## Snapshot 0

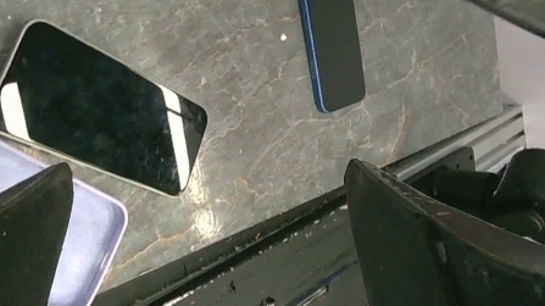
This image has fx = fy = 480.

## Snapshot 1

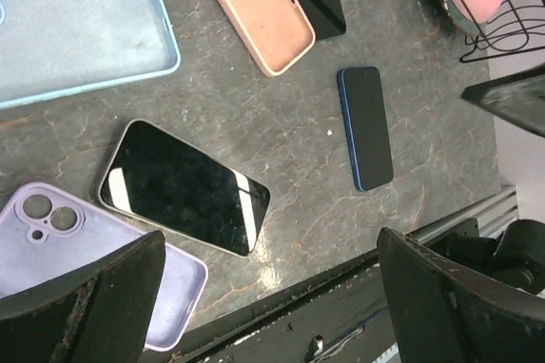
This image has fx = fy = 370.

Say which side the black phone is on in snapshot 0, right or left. left
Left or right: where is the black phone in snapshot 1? left
